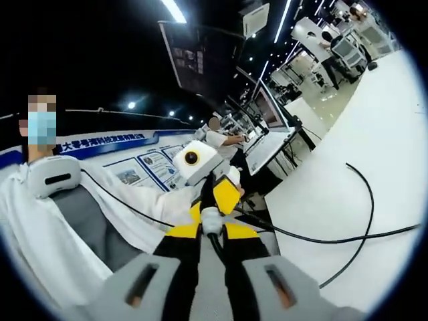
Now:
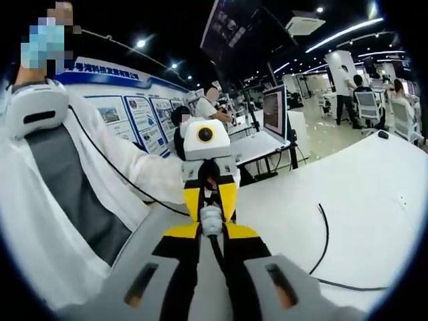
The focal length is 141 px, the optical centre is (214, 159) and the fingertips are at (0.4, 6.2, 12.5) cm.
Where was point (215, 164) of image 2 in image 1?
[213, 175]
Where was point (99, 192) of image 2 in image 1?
[125, 234]
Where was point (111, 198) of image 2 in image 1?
[137, 237]
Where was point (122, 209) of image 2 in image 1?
[149, 245]
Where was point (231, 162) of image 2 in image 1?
[224, 166]
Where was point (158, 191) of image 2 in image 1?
[179, 221]
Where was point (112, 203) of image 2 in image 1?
[139, 241]
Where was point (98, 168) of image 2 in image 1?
[119, 213]
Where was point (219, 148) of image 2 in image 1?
[209, 162]
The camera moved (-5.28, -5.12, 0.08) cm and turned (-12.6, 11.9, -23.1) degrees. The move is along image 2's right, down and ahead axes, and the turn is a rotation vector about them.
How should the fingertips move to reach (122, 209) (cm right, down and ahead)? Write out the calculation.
Match in image 1: (149, 245)
Lens distortion: noticeable, but triangulation still works here
Corrected for the turn = (149, 245) rotated by (12.6, -11.9, 23.1) degrees = (92, 178)
Parallax in y = 178 − 209 = -31 px
Pixels from centre = 178 − 159 = 19 px
Depth = (focal length × move down − pixels from centre × move ahead) ÷ parallax = (141 × (-5.12) − 19 × 0.08) ÷ (-31) = (-721.92 − 1.52) ÷ (-31) = -723.44 ÷ (-31) = 23.3 cm
Right of the camera ≈ -18.9 cm
Down from the camera ≈ 10.3 cm
Offset = (right, down, depth) − fingertips = (-18.9, 10.3, 23.3) − (0.4, 6.2, 12.5) = (-19.3, 4.1, 10.8) cm
Between the fingers? no
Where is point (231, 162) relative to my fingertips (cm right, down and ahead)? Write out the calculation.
Match in image 1: (224, 166)
Lens distortion: small
Corrected for the turn = (224, 166) rotated by (12.6, -11.9, 23.1) degrees = (198, 133)
Parallax in x = 198 − 231 = -33 px
Pixels from centre = 198 − 214 = -16 px
Depth = (focal length × move right − pixels from centre × move ahead) ÷ parallax = (141 × (-5.28) − (-16) × 0.08) ÷ (-33) = (-744.48 − (-1.28)) ÷ (-33) = -743.2 ÷ (-33) = 22.5 cm
Right of the camera = (x − centre x) × depth ÷ focal length = (231 − 214) × 22.5 ÷ 141 = 2.7 cm
Down from the camera = (y − centre y) × depth ÷ focal length = (162 − 159) × 22.5 ÷ 141 = 0.5 cm
Offset = (right, down, depth) − fingertips = (2.7, 0.5, 22.5) − (0.4, 6.2, 12.5) = (2.3, -5.7, 10.0) cm
Between the fingers? no
